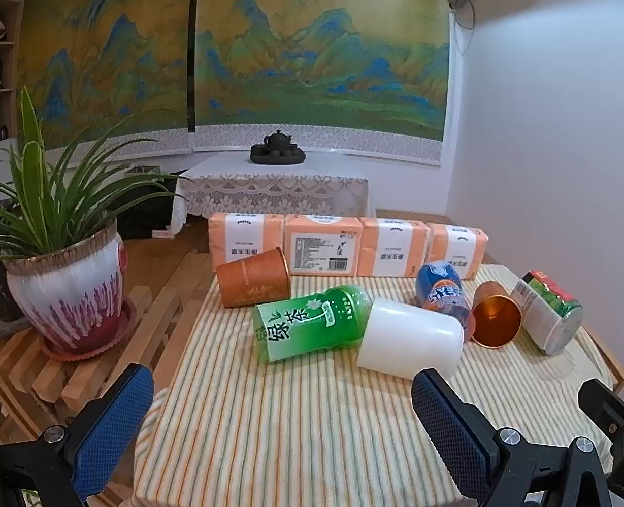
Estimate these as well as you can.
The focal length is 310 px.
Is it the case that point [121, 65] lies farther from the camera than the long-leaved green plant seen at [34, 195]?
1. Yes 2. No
1
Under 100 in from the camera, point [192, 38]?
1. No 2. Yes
2
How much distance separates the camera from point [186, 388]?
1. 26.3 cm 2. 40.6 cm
1
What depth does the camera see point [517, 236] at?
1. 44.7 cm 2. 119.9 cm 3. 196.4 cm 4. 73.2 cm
2
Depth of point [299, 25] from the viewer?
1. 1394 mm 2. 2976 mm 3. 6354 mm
1
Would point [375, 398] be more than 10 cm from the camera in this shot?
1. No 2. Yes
2
